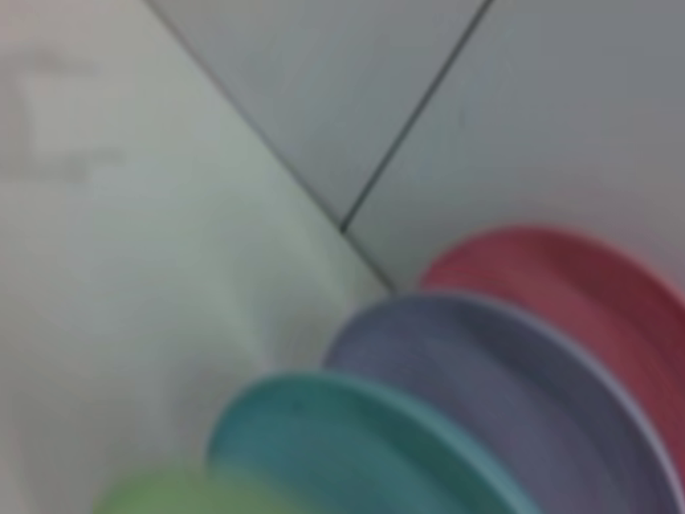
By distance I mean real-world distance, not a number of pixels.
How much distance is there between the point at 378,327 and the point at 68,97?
302 mm

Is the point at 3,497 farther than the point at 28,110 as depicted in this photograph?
No

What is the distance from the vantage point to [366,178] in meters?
0.531

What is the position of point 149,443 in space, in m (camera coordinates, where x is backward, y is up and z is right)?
(-0.430, -0.099, -0.102)

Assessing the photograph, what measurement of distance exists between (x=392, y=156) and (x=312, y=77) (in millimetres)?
82

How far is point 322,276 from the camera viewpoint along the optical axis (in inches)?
21.54

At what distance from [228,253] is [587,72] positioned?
25.5cm

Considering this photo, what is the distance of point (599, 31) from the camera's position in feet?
1.220

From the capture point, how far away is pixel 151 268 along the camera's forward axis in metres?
0.496

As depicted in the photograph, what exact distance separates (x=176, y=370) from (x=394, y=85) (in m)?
0.211

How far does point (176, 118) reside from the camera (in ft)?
1.892

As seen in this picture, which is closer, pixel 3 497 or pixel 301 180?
pixel 3 497

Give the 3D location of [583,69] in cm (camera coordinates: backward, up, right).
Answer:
(-38.5, 9.0, 11.6)

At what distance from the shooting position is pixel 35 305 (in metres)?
0.449

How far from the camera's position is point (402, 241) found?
51.8 cm

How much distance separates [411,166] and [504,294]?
11.0cm

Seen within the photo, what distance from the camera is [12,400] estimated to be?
41.5 cm

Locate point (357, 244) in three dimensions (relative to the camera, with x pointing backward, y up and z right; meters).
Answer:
(-0.563, 0.009, 0.010)

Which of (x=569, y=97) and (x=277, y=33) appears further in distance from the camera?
(x=277, y=33)

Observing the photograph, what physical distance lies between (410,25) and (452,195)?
0.330 ft

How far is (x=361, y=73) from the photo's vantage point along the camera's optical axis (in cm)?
50.0
